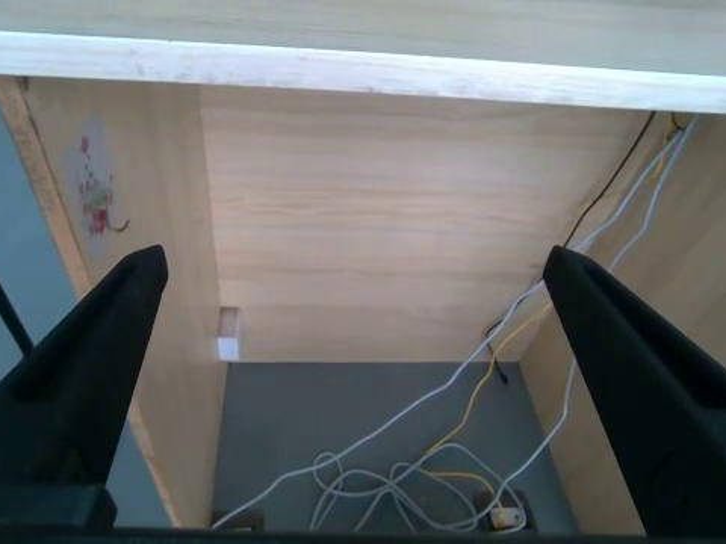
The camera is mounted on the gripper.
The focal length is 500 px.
Work out how far the surface at <55, 174> is from the camera's viewpoint. Report lengths in inches.
Answer:
10.6
Work out how far the surface at <357, 23> is from the camera's viewpoint. Report lengths in inches.
Answer:
9.6
Work out how far the surface at <274, 207> is from the camera's viewpoint. Report lengths in inches.
Answer:
33.7
